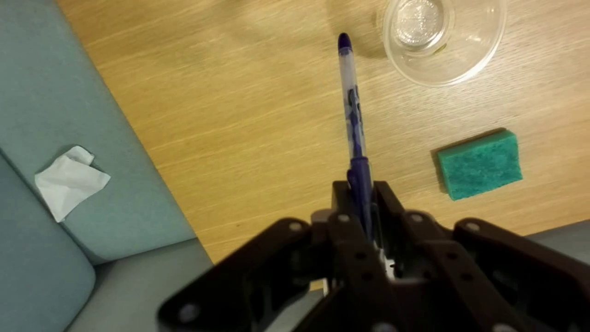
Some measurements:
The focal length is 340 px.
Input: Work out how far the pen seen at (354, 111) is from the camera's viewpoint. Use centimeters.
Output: Roughly 16.9 cm.
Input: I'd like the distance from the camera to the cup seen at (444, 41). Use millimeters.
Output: 340 mm.
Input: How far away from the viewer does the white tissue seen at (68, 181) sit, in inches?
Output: The white tissue seen at (68, 181) sits about 27.7 in away.
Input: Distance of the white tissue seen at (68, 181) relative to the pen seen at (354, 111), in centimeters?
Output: ~73.8 cm
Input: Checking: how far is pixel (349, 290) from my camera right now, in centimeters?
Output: Around 8.3 cm.
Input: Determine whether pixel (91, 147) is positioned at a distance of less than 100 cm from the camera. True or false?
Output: true
